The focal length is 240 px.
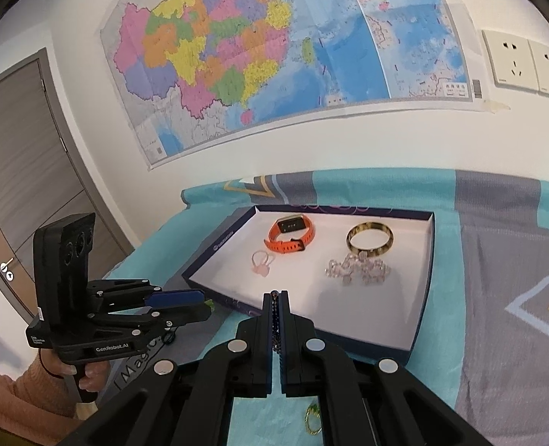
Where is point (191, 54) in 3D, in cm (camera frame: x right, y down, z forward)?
(-17.9, -37.7, 39.5)

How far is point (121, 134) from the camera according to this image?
741 mm

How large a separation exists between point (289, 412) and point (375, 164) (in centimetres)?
36.8

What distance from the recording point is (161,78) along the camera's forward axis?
0.476m

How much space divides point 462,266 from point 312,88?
1.109 ft

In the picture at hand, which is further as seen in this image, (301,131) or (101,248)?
(101,248)

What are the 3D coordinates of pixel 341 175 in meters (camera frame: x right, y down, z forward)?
(0.115, -0.084, 0.390)

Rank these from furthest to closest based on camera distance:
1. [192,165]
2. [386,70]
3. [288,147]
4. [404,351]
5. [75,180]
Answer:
[75,180] > [192,165] > [288,147] > [386,70] > [404,351]

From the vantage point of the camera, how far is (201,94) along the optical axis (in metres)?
0.455

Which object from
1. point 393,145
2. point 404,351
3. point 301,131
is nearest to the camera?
point 404,351

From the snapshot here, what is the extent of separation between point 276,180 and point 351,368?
0.428 meters

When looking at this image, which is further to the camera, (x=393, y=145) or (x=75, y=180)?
(x=75, y=180)

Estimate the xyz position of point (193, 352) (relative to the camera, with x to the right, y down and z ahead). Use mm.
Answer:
(-92, 145, 225)

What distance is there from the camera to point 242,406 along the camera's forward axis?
0.158m

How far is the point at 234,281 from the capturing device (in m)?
0.308

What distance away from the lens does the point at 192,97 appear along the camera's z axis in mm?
474

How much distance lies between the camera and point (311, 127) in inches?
15.19

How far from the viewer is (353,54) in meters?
0.271

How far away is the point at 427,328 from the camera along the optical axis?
0.160 m

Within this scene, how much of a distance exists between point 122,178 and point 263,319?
1168 millimetres

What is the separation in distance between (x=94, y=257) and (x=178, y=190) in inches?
36.86

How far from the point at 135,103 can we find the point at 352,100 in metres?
0.654
